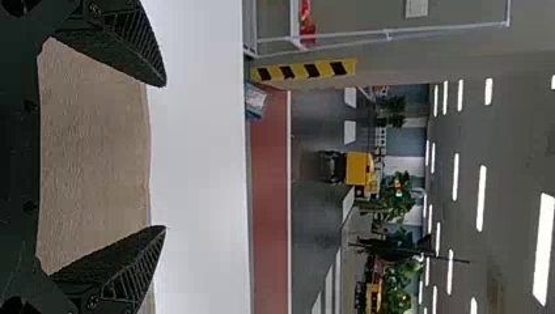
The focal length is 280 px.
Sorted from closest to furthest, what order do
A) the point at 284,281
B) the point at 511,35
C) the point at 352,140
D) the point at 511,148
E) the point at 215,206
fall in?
the point at 215,206 < the point at 511,35 < the point at 284,281 < the point at 511,148 < the point at 352,140

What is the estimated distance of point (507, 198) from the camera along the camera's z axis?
4313mm

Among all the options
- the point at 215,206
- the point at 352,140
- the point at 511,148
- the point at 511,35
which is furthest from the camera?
the point at 352,140

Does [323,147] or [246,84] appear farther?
[323,147]

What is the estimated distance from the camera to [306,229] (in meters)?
3.92

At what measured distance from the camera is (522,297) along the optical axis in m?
3.68

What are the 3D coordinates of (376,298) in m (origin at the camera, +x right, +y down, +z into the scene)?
(2.927, 4.255, 8.355)

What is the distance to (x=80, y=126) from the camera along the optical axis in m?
0.23

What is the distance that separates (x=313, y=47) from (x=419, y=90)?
11.64 meters

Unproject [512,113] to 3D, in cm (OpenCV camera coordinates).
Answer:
(354.9, -64.6, 424.0)

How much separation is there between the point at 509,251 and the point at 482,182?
155.5 centimetres

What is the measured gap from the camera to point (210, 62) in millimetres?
417

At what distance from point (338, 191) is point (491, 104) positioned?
10.713 ft

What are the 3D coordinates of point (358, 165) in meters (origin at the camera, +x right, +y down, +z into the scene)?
(1.319, 0.159, 4.658)

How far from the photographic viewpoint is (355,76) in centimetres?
211.2

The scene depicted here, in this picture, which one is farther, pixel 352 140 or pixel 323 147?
pixel 352 140

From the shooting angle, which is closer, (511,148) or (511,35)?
(511,35)

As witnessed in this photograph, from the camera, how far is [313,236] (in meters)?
4.21

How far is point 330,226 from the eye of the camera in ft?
17.48

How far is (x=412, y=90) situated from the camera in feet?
39.26

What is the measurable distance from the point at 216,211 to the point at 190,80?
202mm

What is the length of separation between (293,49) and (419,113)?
11525mm

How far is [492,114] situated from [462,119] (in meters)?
2.34
